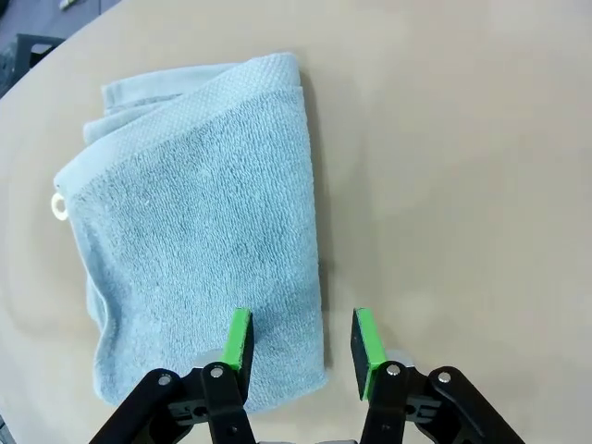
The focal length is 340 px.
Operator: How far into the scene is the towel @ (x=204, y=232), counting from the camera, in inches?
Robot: approximately 6.7 inches
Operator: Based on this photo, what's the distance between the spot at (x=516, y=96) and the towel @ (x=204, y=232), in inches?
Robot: approximately 7.1 inches
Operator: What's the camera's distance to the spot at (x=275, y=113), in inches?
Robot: approximately 5.8 inches
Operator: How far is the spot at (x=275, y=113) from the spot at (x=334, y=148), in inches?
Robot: approximately 1.5 inches
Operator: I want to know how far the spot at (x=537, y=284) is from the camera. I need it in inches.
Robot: approximately 5.9 inches
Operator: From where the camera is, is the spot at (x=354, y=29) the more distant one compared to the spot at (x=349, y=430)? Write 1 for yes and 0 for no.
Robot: 0
